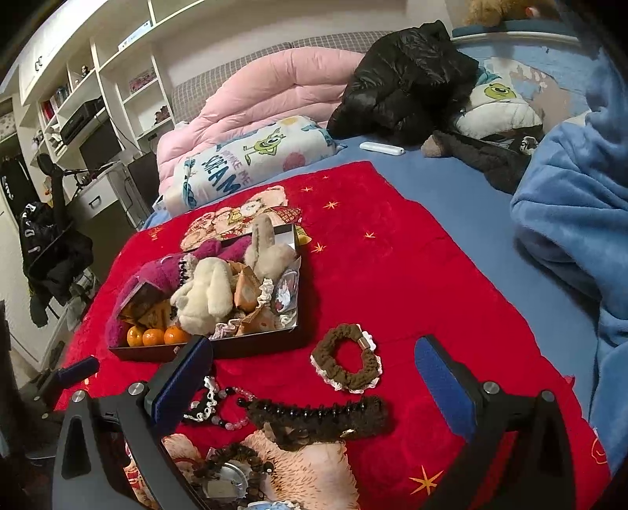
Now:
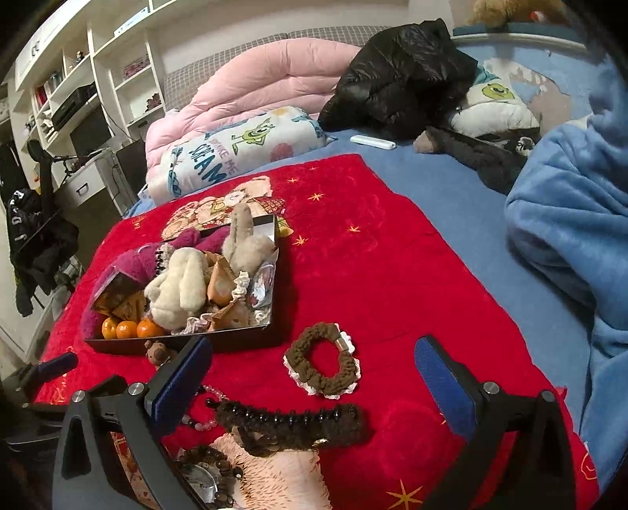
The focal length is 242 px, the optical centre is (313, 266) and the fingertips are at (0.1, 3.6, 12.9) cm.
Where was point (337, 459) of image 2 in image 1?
[364, 449]
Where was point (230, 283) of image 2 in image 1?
[255, 290]
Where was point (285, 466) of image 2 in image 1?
[314, 458]
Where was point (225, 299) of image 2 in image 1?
[252, 305]
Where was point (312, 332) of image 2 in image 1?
[336, 333]
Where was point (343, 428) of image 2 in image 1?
[369, 418]
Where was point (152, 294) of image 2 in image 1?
[179, 302]
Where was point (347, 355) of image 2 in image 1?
[369, 353]
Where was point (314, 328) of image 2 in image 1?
[338, 329]
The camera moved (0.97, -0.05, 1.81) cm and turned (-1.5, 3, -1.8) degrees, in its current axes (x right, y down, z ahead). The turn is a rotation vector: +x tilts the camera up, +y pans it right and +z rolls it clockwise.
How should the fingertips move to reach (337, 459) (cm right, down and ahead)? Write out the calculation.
Same point in image 1: (364, 449)
Lens distortion: too large to triangulate
Depth by eye ≈ 13.7 cm
Right of the camera ≈ 1.8 cm
Down from the camera ≈ 14.4 cm
From the fingertips = (right, down, depth) − fingertips = (1.8, 14.4, 13.7) − (0.1, 3.6, 12.9) = (1.7, 10.8, 0.8) cm
Between the fingers? no
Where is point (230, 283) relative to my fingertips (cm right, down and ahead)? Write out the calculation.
Same point in image 1: (255, 290)
Lens distortion: too large to triangulate
Depth by eye ≈ 26.3 cm
Right of the camera ≈ -9.4 cm
Down from the camera ≈ 2.0 cm
From the fingertips = (right, down, depth) − fingertips = (-9.4, 2.0, 26.3) − (0.1, 3.6, 12.9) = (-9.5, -1.6, 13.4) cm
Between the fingers? no
